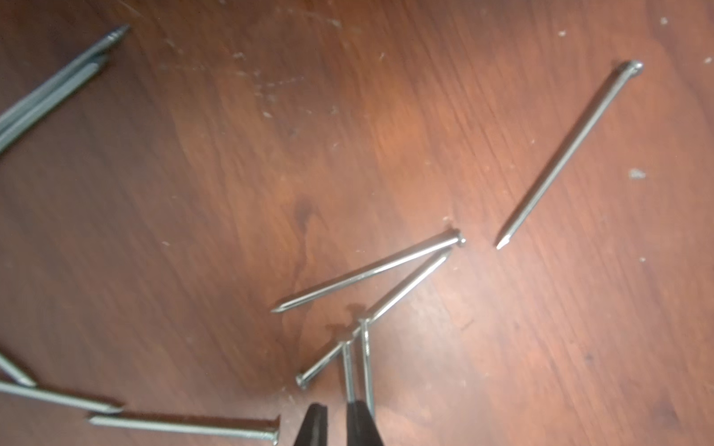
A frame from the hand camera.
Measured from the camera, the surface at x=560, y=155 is 12.1 cm away.
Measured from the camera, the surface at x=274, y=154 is 11.0 cm away.
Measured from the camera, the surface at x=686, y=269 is 12.9 cm away.
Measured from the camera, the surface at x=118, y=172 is 10.4 cm away.
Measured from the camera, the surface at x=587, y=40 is 11.8 cm away.
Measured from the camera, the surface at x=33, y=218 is 10.2 cm away.
